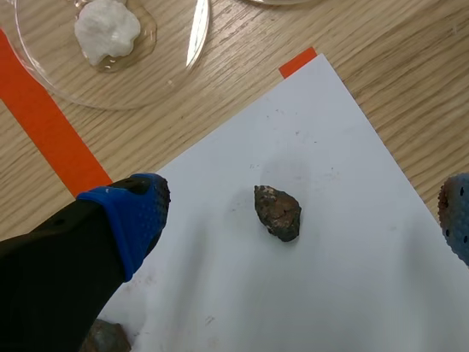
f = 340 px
Width-wise, the brown mineral located at column 278, row 213 comes in at 1.9 centimetres.
Relative to the camera, the white paper sits at a depth of 16.5 centimetres.
